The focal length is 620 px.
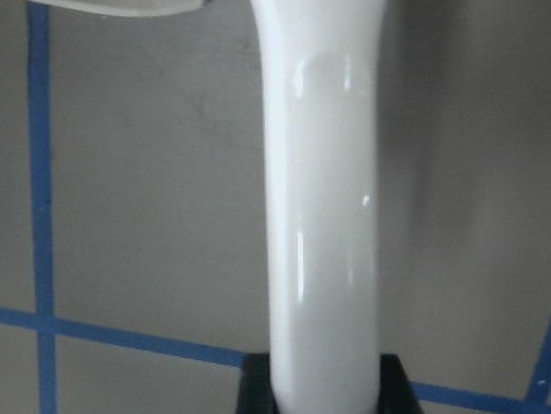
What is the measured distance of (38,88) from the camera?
0.267 meters

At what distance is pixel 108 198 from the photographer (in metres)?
0.284

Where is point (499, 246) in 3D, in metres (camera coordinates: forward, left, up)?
(0.264, -0.094, -0.016)

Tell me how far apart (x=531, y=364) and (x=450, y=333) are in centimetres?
3.9

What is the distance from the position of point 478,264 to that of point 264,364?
5.89 inches

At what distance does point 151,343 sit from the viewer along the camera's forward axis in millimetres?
312

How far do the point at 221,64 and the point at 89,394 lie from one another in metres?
0.191

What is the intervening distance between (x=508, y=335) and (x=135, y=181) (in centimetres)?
18.0

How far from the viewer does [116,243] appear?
0.293 meters

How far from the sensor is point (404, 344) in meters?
0.291

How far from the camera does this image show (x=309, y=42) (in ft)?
0.412

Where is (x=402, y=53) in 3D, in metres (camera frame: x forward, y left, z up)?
(0.238, -0.049, 0.060)

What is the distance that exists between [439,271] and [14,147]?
198mm

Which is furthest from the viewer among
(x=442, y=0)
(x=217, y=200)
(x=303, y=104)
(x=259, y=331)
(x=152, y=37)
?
(x=259, y=331)

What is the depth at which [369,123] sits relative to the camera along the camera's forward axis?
0.131m

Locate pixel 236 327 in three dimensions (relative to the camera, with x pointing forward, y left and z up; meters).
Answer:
(0.301, 0.019, -0.057)

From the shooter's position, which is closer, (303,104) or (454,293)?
(303,104)

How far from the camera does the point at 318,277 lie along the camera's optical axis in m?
0.134

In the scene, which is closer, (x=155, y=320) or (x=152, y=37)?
(x=152, y=37)

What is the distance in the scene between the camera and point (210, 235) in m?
0.284

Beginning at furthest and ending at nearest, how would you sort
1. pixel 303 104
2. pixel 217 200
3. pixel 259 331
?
pixel 259 331, pixel 217 200, pixel 303 104

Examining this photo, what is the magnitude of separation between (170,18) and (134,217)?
9.3cm

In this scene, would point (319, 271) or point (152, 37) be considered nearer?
point (319, 271)
